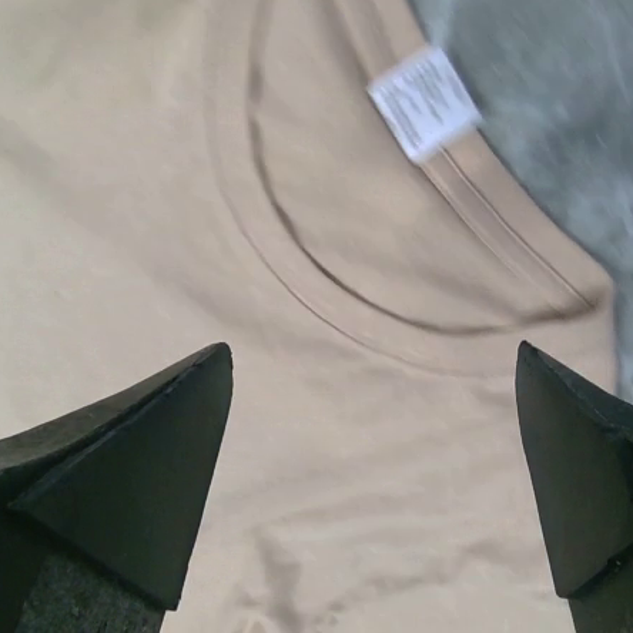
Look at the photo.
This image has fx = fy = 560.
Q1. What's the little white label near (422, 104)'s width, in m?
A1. About 0.030 m across.

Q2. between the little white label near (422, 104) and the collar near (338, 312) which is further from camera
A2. The collar, it's more distant.

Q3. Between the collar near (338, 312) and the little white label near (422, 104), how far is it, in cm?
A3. That's roughly 9.2 cm.

